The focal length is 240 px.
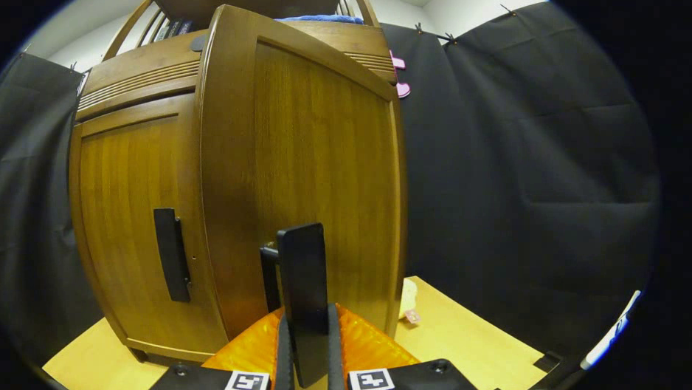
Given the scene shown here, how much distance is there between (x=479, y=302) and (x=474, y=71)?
1.289 metres

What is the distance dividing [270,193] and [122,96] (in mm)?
346

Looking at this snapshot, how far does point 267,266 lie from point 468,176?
3.597ft

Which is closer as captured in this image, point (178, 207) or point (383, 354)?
point (383, 354)

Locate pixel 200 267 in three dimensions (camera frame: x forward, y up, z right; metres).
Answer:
(0.273, -0.116, -0.203)

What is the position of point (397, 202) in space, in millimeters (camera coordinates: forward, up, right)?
(348, -11, 77)

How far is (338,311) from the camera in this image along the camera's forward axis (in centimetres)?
13.8

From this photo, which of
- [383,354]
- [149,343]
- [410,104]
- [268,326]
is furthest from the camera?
[410,104]

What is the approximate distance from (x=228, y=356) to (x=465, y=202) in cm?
114.2

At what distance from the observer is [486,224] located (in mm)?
961

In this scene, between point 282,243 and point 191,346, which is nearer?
point 282,243

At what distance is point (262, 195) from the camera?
162 millimetres

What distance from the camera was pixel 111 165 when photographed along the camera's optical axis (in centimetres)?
21.7

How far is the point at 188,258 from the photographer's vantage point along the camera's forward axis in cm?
26.7

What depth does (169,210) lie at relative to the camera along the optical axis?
225 millimetres

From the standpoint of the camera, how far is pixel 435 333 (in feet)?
1.734

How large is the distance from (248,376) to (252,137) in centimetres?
16.3

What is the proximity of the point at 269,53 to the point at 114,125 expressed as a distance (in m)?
0.290

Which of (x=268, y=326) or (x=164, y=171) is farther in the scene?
(x=164, y=171)

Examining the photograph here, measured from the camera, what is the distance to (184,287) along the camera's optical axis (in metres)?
0.234

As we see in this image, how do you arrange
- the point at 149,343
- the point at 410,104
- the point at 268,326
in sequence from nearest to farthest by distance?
the point at 268,326
the point at 149,343
the point at 410,104

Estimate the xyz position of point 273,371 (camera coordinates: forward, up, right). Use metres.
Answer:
(0.071, -0.085, -0.027)

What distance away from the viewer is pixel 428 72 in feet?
3.222
